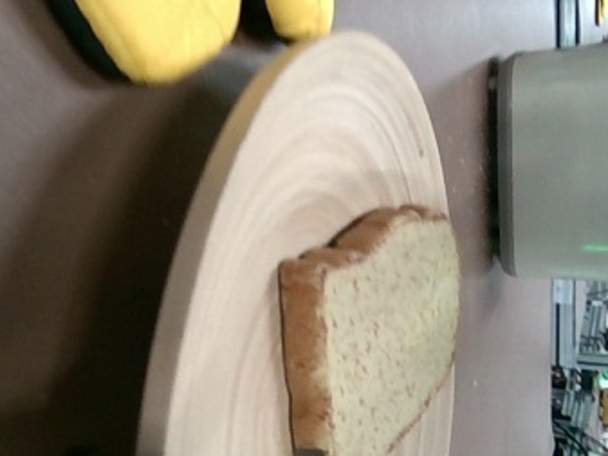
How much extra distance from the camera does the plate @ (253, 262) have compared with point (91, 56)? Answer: The plate @ (253, 262) sits 42 mm further back.
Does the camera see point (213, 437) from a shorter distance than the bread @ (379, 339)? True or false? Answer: True
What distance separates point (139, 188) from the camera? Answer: The depth is 214 mm.
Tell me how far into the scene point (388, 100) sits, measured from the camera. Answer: Roughly 309 mm.
